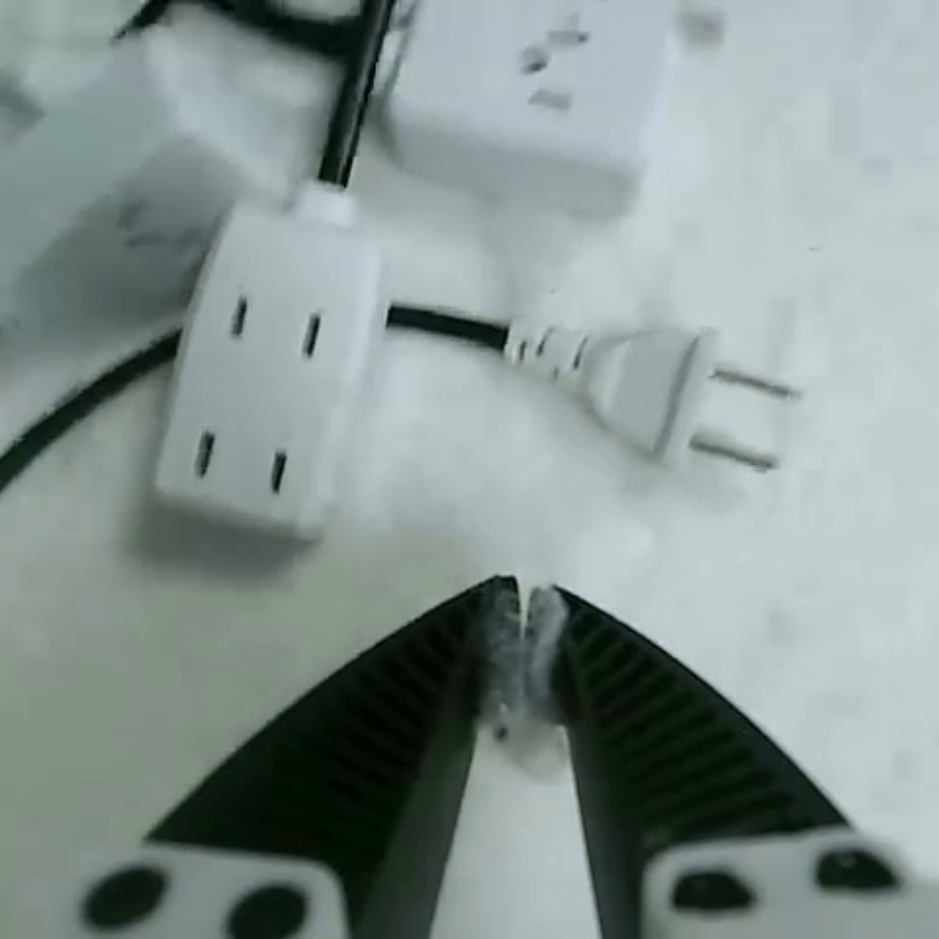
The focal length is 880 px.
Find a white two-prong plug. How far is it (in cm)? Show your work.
Position in the image: (646, 380)
Edge pixels: (646, 453), (654, 330)
Size in the image = √((654 − 646)² + (453 − 330)²) = 123 px
Real size ≈ 2.3 cm
Depth = focal length × real size ÷ size in the image = 880 × 2.3 ÷ 123 = 16.5 cm
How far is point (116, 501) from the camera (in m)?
0.161
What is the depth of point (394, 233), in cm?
16.8
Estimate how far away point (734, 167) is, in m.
0.170
